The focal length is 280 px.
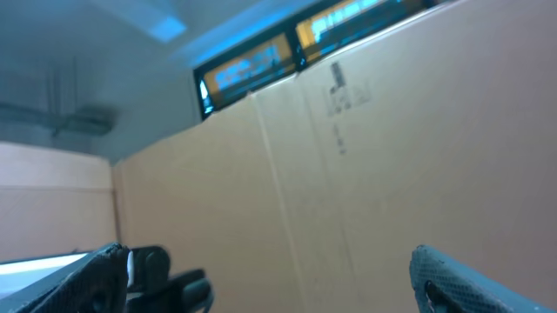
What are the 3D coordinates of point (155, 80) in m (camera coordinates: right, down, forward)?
(-1.016, -0.633, 2.370)

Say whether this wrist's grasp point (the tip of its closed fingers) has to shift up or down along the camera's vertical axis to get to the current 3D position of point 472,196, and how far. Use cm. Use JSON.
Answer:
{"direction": "down", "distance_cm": 4.7}

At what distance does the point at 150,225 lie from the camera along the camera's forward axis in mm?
949

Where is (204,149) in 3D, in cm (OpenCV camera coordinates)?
(-21.5, -1.9, 85.5)

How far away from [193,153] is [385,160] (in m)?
0.558

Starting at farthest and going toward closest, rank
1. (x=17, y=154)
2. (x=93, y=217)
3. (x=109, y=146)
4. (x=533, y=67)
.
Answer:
(x=109, y=146), (x=93, y=217), (x=17, y=154), (x=533, y=67)

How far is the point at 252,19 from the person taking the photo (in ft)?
6.604

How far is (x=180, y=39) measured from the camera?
83.60 inches

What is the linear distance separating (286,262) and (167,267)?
35.6 centimetres

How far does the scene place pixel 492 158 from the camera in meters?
0.537

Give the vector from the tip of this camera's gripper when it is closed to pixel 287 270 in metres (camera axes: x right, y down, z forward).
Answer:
(0.030, 0.258, 0.618)

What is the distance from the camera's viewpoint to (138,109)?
100.23 inches

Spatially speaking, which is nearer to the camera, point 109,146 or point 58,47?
point 58,47

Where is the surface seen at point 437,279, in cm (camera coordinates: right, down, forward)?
(4.6, 3.6, 8.0)

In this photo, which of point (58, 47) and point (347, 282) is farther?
point (58, 47)

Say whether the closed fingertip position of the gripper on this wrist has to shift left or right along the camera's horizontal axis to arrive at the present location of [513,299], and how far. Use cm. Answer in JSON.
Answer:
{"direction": "right", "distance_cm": 5.1}

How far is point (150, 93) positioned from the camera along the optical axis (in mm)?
2495

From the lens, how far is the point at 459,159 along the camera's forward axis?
1.837 feet

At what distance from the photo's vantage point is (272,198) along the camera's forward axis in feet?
2.441

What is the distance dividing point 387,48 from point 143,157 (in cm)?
83.0

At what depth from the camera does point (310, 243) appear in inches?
27.22

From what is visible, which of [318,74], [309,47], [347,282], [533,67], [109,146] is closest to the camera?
[533,67]

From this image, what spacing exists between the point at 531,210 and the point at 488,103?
0.212 metres

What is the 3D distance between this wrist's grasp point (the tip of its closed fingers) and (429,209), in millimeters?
585

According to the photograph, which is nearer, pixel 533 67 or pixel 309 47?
pixel 533 67

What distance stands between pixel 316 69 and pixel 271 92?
5.28 inches

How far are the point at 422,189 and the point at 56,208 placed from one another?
1029 mm
